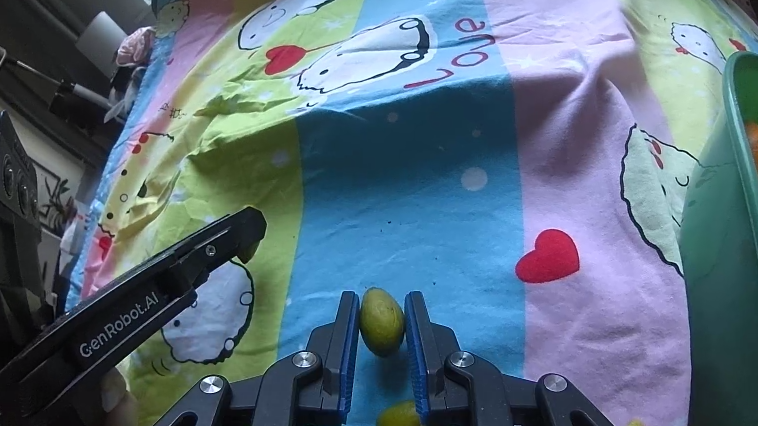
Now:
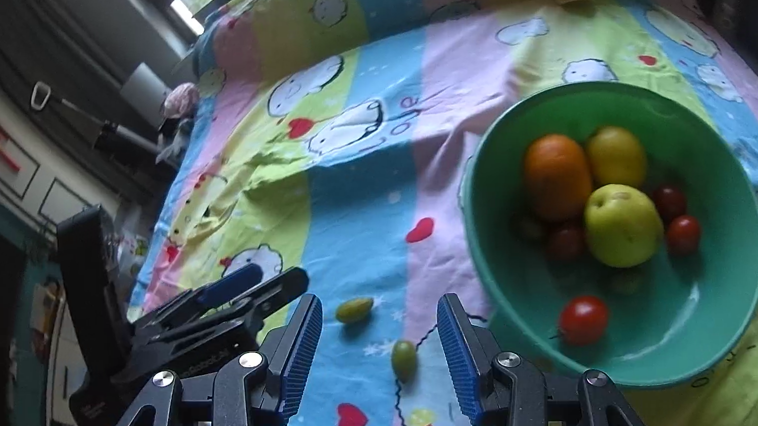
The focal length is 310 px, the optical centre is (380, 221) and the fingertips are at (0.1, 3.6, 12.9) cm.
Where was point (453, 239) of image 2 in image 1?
[634, 292]
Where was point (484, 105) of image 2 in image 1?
[617, 46]
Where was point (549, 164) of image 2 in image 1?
out of view
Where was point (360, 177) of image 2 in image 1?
[406, 135]
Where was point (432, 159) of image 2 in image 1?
[551, 117]
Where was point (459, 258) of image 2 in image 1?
[652, 334]
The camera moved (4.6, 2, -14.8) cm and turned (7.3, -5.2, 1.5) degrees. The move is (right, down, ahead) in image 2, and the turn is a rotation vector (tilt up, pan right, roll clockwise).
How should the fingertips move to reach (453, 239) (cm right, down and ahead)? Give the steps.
Match in image 1: (634, 292)
Lens distortion: too large to triangulate
Estimated depth: about 21.7 cm
Right of the camera = (x - centre x) * depth / focal length = (453 - 380) * 21.7 / 310 = 5.1 cm
Down from the camera = (y - centre y) * depth / focal length = (239 - 221) * 21.7 / 310 = 1.3 cm
Offset = (right, down, depth) - fingertips = (5.1, 1.3, 21.7) - (0.1, 3.6, 12.9) = (5.0, -2.3, 8.8) cm
Would the fingertips close on that exact spot? no
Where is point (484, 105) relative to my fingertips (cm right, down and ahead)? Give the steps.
Match in image 1: (617, 46)
Lens distortion: too large to triangulate
Estimated depth: about 26.6 cm
Right of the camera: about 9.8 cm
Down from the camera: about -11.0 cm
Offset = (right, down, depth) - fingertips = (9.8, -11.0, 26.6) - (0.1, 3.6, 12.9) = (9.7, -14.6, 13.7) cm
Would the fingertips close on that exact spot? no
